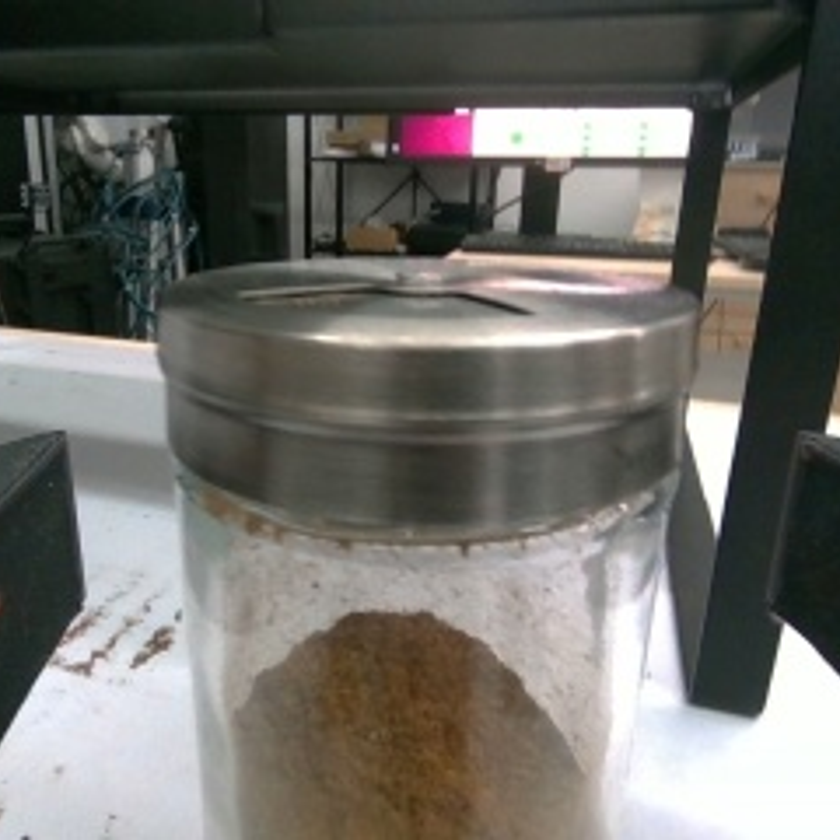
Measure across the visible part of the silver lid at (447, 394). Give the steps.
Real size ≈ 4.3 cm
Opposite edges: (171, 386), (682, 402)
Apparent size = √((682 - 171)² + (402 - 386)²) = 511 px
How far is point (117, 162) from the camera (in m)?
2.510
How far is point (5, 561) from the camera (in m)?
0.074
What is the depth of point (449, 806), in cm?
6.8
